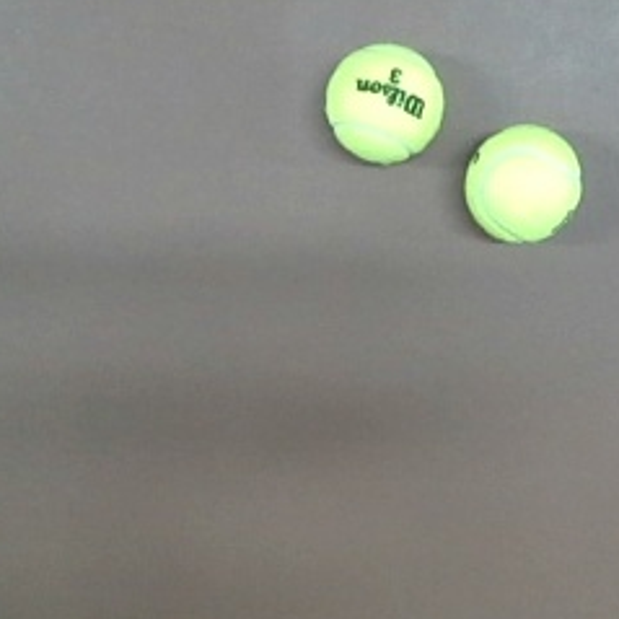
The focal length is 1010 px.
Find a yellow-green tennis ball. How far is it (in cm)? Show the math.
Pixel: (382, 89)
Opposite edges: (385, 45), (385, 164)
Apparent size = 164 - 45 = 119 px
Physical size ≈ 6.6 cm
Distance from the camera = focal length × physical size / apparent size = 1010 × 6.6 / 119 = 56.0 cm
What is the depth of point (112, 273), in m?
0.644
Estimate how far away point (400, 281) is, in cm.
63.6
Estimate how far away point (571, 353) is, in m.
0.639
